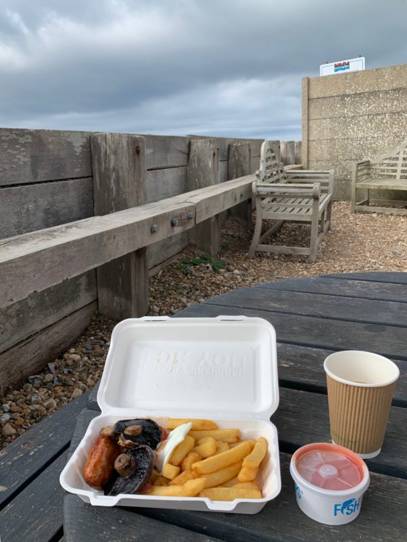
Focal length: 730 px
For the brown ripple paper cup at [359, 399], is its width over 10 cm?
nope
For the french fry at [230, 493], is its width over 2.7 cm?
nope
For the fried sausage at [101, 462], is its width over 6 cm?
nope
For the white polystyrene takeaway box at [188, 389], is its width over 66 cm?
nope
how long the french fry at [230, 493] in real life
about 0.062 m
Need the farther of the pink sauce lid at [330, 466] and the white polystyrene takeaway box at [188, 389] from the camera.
the white polystyrene takeaway box
